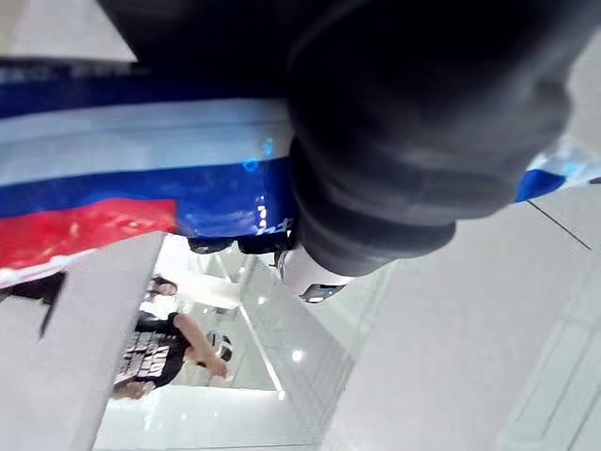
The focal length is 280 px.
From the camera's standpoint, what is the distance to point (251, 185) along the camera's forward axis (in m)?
0.080

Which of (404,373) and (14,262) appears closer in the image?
(14,262)

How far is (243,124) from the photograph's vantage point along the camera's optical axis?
69 mm

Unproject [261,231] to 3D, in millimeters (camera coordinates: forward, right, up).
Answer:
(94, -16, 2)

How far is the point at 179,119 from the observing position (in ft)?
0.215

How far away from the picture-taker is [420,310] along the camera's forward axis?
89.6 cm

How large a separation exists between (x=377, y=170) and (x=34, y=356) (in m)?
0.645

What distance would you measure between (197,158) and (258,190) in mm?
19

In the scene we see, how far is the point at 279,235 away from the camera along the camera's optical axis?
123mm

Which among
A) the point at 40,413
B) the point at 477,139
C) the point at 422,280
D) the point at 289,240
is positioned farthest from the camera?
the point at 422,280

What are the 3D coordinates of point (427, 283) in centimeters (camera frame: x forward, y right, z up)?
(88.3, 37.1, -14.5)

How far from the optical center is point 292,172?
0.076 meters

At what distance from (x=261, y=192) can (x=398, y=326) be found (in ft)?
2.930

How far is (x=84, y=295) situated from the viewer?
47.3 cm

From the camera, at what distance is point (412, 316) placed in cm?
88.9

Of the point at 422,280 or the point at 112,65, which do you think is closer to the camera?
the point at 112,65

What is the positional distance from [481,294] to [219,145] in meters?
1.120
